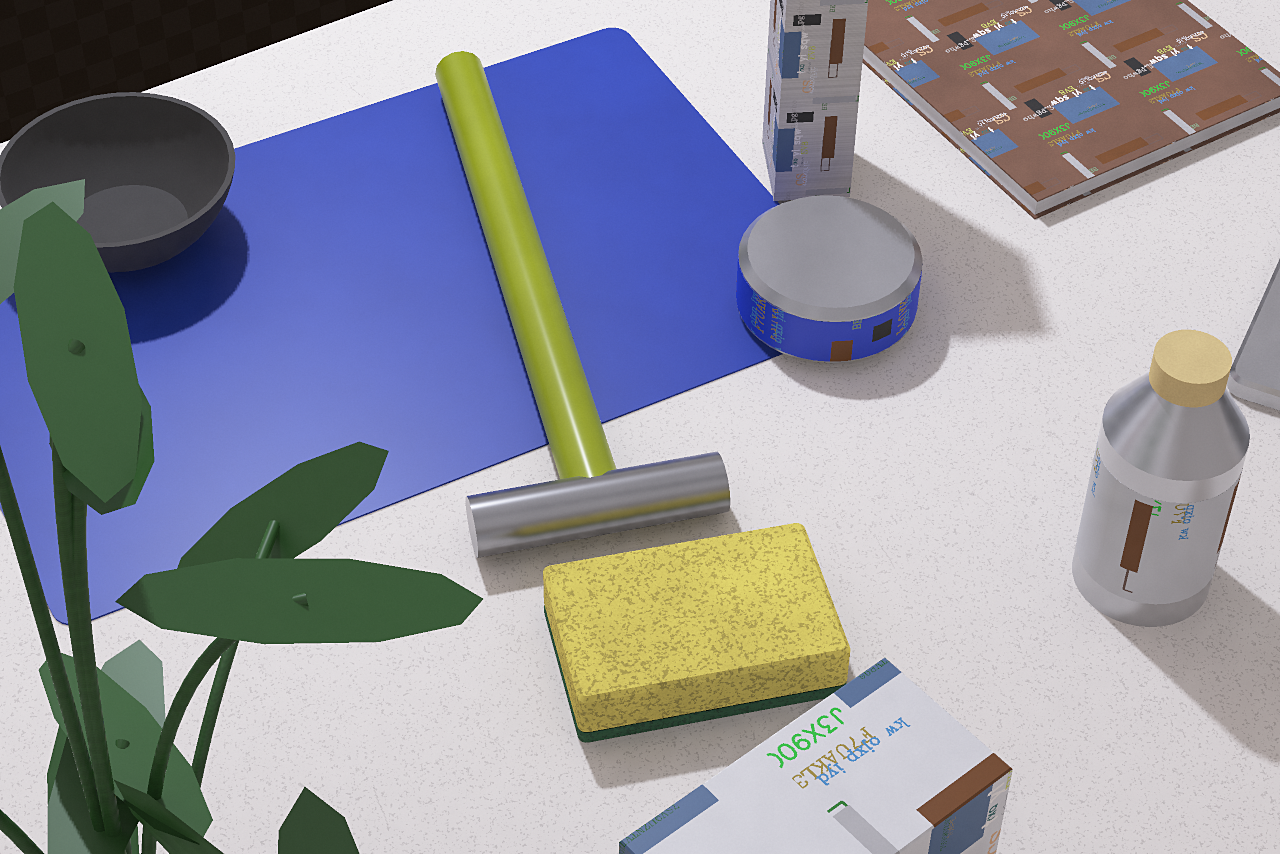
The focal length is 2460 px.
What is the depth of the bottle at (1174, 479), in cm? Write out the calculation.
Physical size ≈ 5.7 cm
Endpoints: (1093, 461), (1235, 493)
Size in pixels = √((1235 − 1093)² + (493 − 461)²) = 146 px
Depth = focal length × physical size ÷ size in pixels = 2460 × 5.7 ÷ 146 = 96.0 cm
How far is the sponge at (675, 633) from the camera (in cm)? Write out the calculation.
Physical size ≈ 11.4 cm
Endpoints: (556, 656), (833, 604)
Size in pixels = √((833 − 556)² + (656 − 604)²) = 282 px
Depth = focal length × physical size ÷ size in pixels = 2460 × 11.4 ÷ 282 = 99.4 cm
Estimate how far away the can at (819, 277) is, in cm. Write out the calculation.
Physical size ≈ 8.3 cm
Endpoints: (737, 272), (919, 285)
Size in pixels = √((919 − 737)² + (285 − 272)²) = 182 px
Depth = focal length × physical size ÷ size in pixels = 2460 × 8.3 ÷ 182 = 112.2 cm
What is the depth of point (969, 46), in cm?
128.0
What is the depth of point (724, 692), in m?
0.981
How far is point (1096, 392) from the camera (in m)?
1.123
